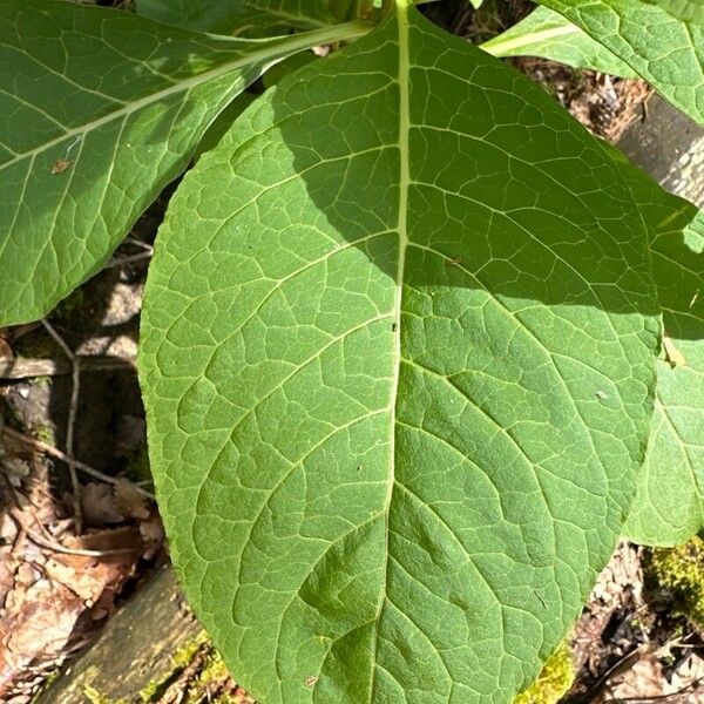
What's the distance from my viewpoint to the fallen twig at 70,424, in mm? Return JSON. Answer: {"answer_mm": 484}
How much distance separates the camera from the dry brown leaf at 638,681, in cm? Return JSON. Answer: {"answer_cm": 49.5}
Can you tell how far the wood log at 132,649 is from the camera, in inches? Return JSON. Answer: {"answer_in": 17.8}
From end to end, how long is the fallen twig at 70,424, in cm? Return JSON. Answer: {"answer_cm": 7.9}
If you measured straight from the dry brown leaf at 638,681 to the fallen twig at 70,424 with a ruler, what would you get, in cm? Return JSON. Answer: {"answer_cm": 23.4}
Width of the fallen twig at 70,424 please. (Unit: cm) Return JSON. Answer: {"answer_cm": 0.3}
